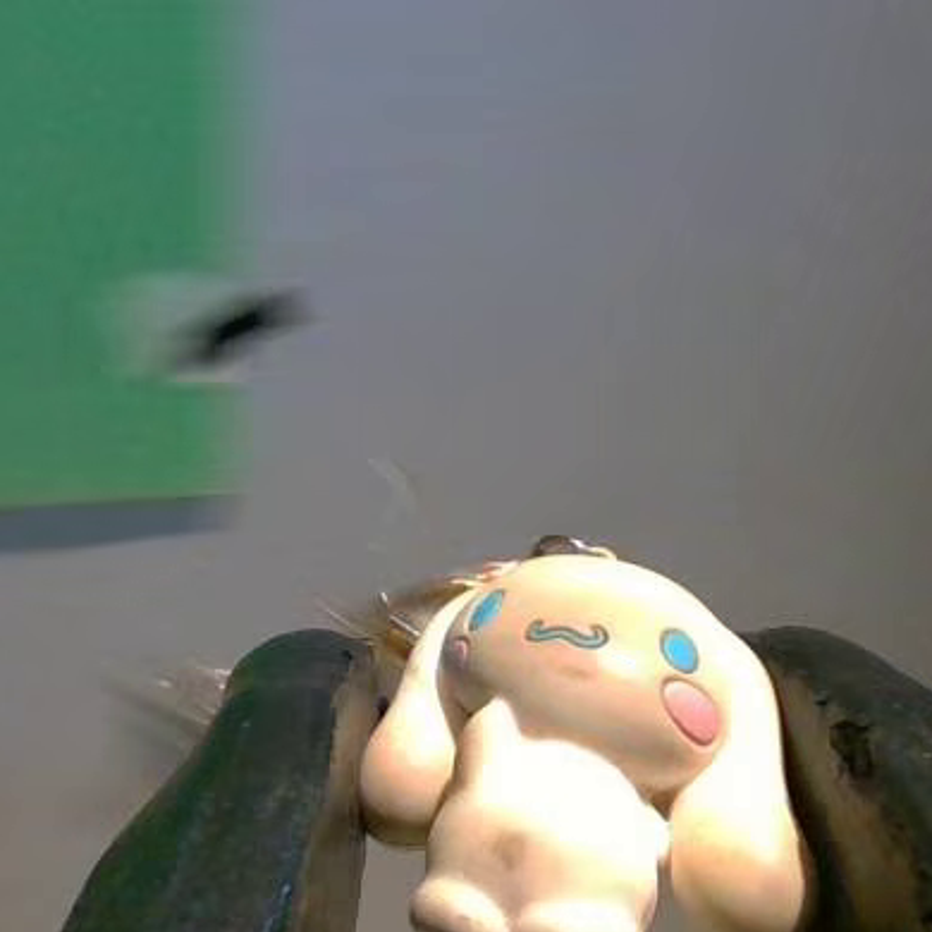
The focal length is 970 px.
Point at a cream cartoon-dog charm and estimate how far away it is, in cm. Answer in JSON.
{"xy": [574, 742], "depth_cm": 8.1}
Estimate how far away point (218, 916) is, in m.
0.059
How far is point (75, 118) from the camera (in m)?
0.335
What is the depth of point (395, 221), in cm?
40.2
